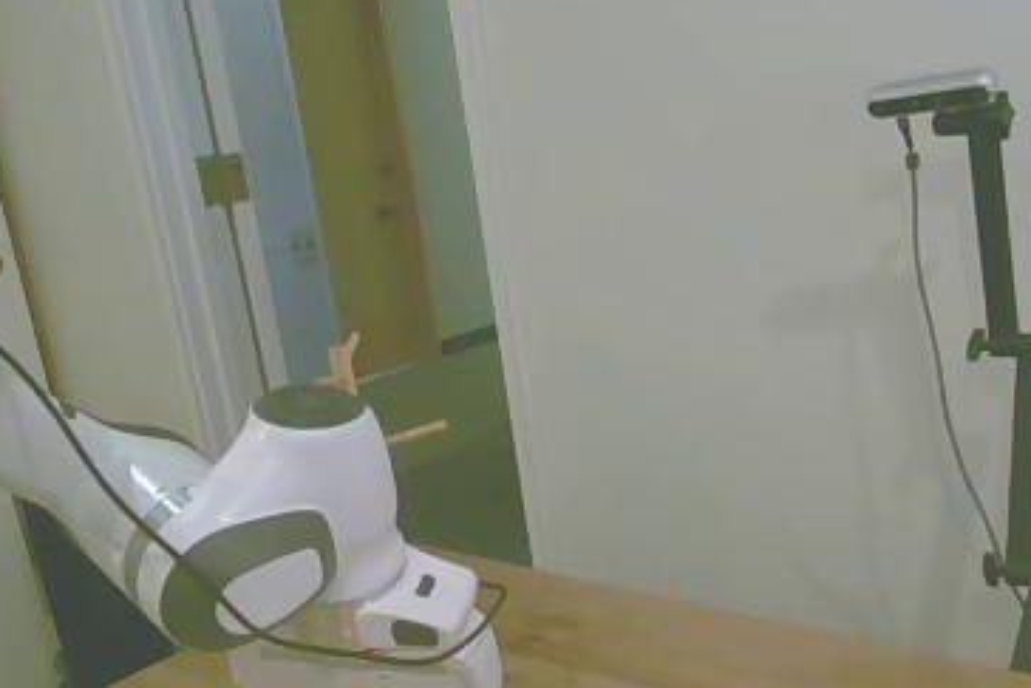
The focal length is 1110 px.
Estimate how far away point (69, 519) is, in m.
0.70
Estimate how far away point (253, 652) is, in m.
0.80
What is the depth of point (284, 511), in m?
0.67
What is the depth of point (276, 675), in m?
0.81
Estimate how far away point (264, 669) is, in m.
0.81
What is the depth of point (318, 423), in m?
0.67
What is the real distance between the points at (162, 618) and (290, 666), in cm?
18.0
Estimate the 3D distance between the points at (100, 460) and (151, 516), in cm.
6.5
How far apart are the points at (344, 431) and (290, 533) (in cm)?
6.9
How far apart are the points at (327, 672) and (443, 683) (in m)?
0.09
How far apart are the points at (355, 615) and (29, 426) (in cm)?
23.0
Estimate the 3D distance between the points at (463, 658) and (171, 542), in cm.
21.6
